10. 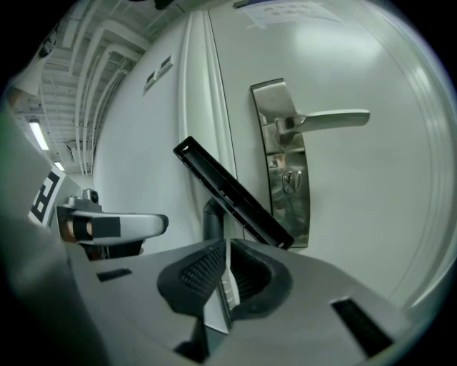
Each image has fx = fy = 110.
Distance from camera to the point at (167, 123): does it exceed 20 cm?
Yep.

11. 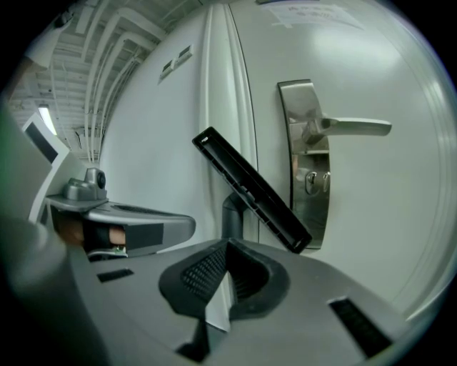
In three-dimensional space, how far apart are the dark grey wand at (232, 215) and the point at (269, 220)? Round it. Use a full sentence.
The real-world distance between the dark grey wand at (232, 215) and the point at (269, 220) is approximately 6 cm.

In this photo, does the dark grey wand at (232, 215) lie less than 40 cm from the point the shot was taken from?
Yep.

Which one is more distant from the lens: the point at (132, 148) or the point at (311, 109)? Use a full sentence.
Looking at the point at (132, 148) and the point at (311, 109), the one further back is the point at (132, 148).

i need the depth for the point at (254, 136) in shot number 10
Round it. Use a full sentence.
Measured from the camera, the point at (254, 136) in shot number 10 is 19 cm away.

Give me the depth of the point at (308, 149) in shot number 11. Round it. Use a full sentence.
The depth at the point at (308, 149) in shot number 11 is 15 cm.

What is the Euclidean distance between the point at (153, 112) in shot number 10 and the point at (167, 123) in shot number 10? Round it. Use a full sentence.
Going straight from the point at (153, 112) in shot number 10 to the point at (167, 123) in shot number 10 covers 13 cm.

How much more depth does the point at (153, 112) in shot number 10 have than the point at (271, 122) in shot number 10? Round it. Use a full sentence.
The depth gap between the point at (271, 122) in shot number 10 and the farther point at (153, 112) in shot number 10 is 15 cm.

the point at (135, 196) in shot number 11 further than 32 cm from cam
Yep.

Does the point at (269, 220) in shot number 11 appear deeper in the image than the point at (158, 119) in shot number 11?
Nope.

